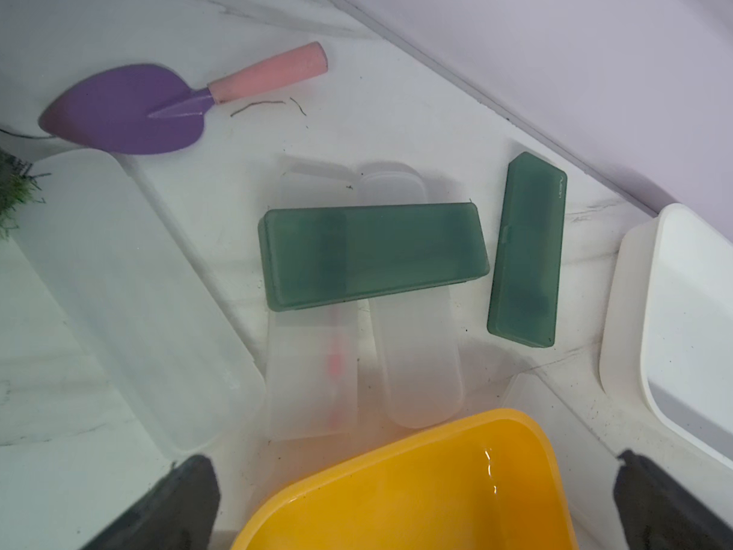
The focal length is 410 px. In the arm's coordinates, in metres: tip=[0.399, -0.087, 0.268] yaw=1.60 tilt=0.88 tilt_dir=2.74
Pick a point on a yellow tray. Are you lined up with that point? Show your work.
Yellow tray: at (431, 526)
Spot straight below the gripper: (278, 416)
Gap right in the image ≈ 0.131 m
Gap up in the image ≈ -0.084 m
Image right, in the arm's axes = (cos(yaw), sin(yaw)) = (cos(1.60), sin(1.60)) = (-0.029, 1.000)
Image up, in the arm's axes = (-sin(yaw), cos(yaw)) = (-1.000, -0.029)
Move = gap right × image right + gap up × image up = 0.131 × (-0.029, 1.000) + (-0.084) × (-1.000, -0.029) = (0.080, 0.133) m
Target = tip + move = (0.399, -0.087) + (0.080, 0.133) = (0.479, 0.046) m
Length of the move = √(0.080² + 0.133²) = 0.155 m
Lined up (within 0.02 m)? 0.155 ≥ 0.02, so no
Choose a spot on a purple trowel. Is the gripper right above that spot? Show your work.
Purple trowel: at (130, 110)
Spot straight below the gripper: (278, 416)
Gap right in the image ≈ -0.128 m
Gap up in the image ≈ 0.209 m
Image right, in the arm's axes = (cos(yaw), sin(yaw)) = (cos(1.60), sin(1.60)) = (-0.029, 1.000)
Image up, in the arm's axes = (-sin(yaw), cos(yaw)) = (-1.000, -0.029)
Move = gap right × image right + gap up × image up = -0.128 × (-0.029, 1.000) + 0.209 × (-1.000, -0.029) = (-0.205, -0.134) m
Target = tip + move = (0.399, -0.087) + (-0.205, -0.134) = (0.194, -0.221) m
Length of the move = √((-0.205)² + (-0.134)²) = 0.245 m
Lined up (within 0.02 m)? 0.245 ≥ 0.02, so no
